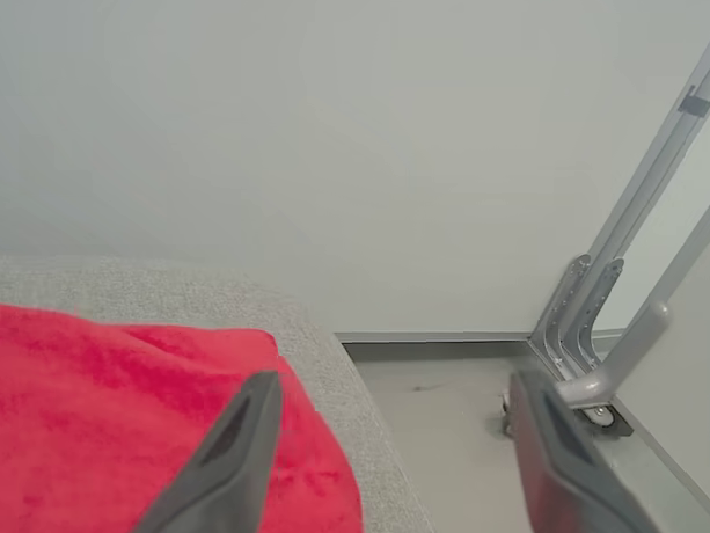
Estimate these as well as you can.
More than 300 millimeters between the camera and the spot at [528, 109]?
yes
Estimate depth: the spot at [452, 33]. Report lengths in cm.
62 centimeters from the camera.
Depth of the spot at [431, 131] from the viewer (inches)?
Approximately 27 inches.
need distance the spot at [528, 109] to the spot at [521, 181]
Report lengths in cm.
My estimate is 10 centimeters.
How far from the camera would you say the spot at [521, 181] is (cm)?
The depth is 76 centimeters.
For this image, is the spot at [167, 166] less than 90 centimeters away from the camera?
yes
